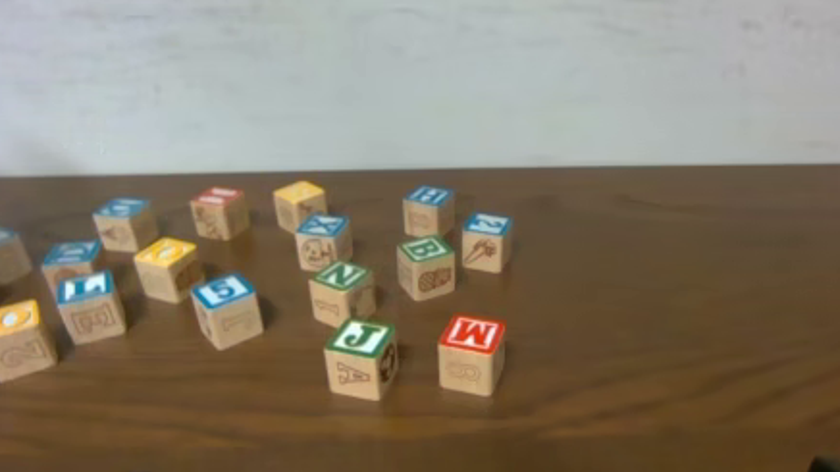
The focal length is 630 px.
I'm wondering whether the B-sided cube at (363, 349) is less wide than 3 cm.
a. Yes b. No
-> b.
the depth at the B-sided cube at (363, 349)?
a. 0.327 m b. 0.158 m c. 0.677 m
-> a.
